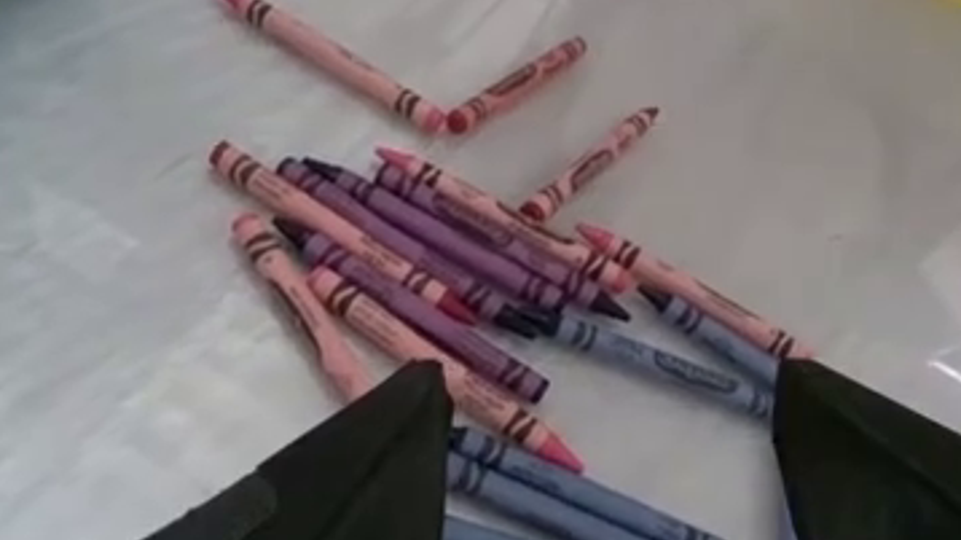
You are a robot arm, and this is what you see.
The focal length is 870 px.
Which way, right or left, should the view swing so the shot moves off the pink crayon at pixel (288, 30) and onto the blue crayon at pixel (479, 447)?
right
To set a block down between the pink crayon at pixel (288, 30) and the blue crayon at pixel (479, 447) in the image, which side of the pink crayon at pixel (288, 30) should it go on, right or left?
right
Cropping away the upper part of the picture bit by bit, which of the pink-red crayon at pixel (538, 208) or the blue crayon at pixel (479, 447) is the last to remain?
the blue crayon
